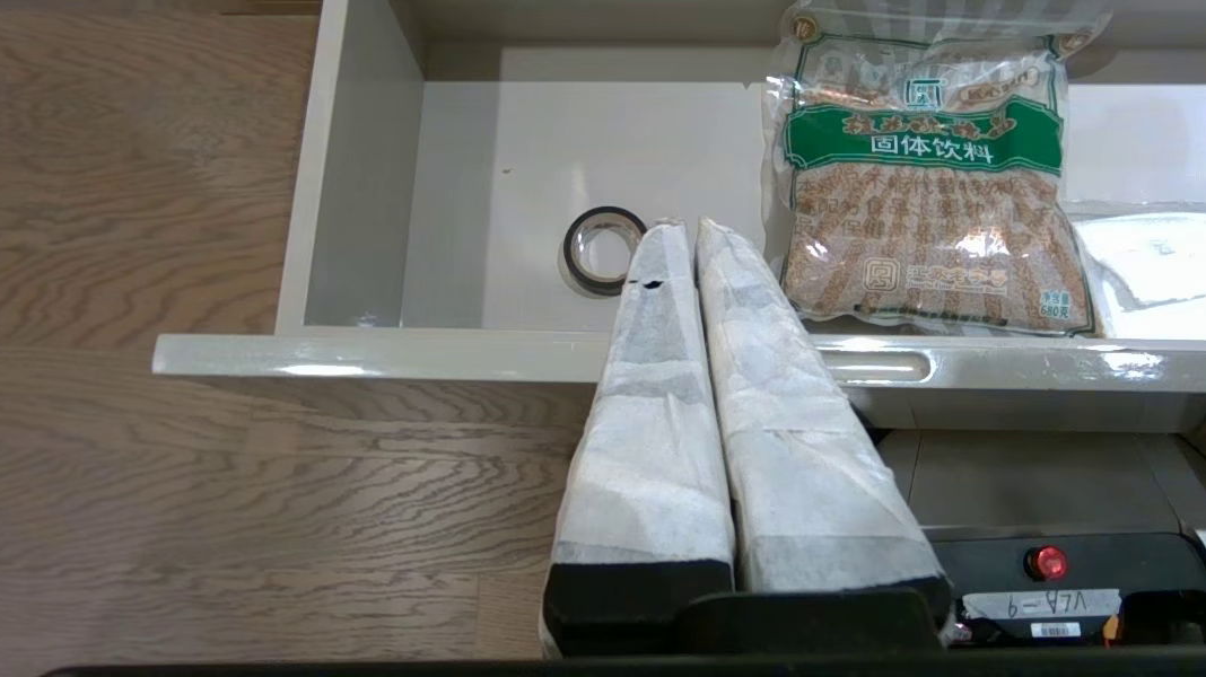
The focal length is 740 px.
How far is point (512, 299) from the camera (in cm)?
55.8
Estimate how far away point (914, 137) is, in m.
0.537
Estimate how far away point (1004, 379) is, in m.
0.329
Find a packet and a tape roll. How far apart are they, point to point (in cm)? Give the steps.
Packet: pixel (926, 192), depth ≈ 50.6 cm
Tape roll: pixel (604, 247), depth ≈ 56.4 cm
Offset across the image ≈ 22.6 cm
Depth offset = 56.4 − 50.6 = 5.8 cm
Straight-line distance = √(offset across the image² + depth offset²) = √(22.6² + 5.8²) = 23.3 cm
